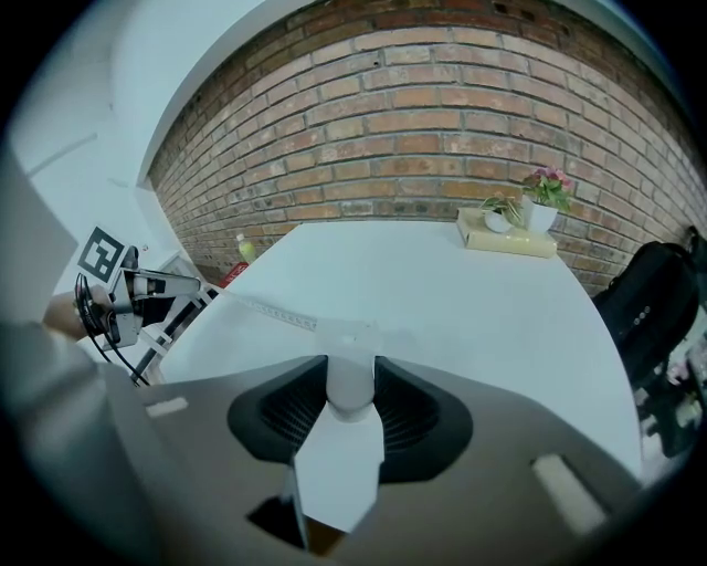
In camera coordinates, the white case at <349, 380> has a depth of 101 mm.
In camera coordinates, pixel <280, 347> has a depth of 219 mm.
In camera coordinates, pixel <285, 127> has a depth of 388 mm.
In camera coordinates, pixel <381, 147> has a depth of 369 mm.
In camera coordinates, pixel <246, 336> has a depth of 239 mm.
In camera coordinates, pixel <336, 219> has a depth of 551 mm.
